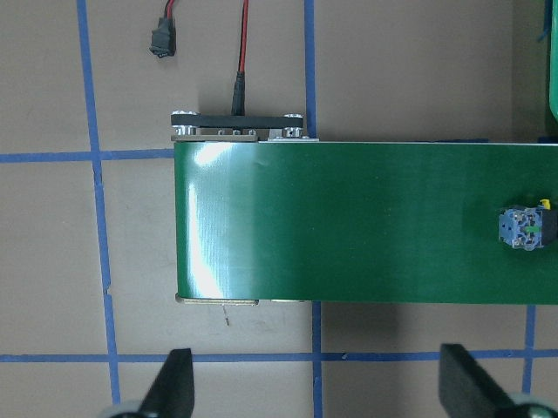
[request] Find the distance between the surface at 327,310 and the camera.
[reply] about 46.2 cm
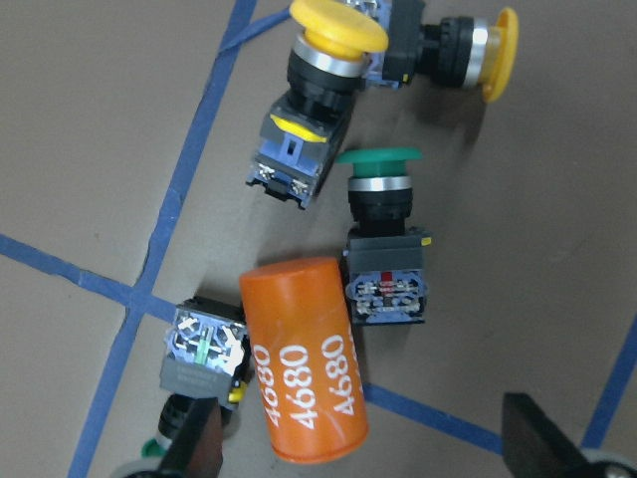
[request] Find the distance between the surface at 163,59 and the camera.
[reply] about 22.7 cm
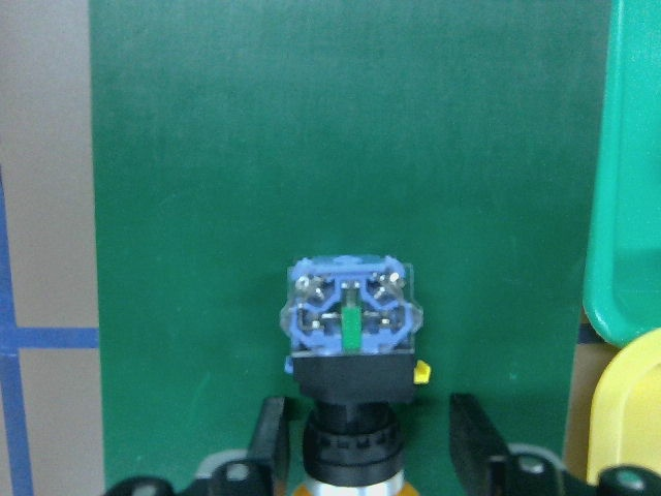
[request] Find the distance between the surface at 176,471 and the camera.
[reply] about 15.4 cm
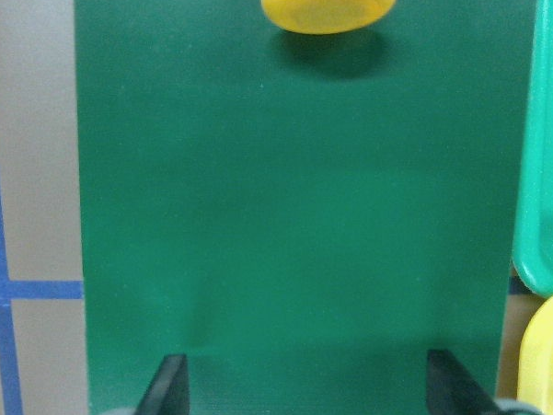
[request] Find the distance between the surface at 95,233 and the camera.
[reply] about 14.6 cm
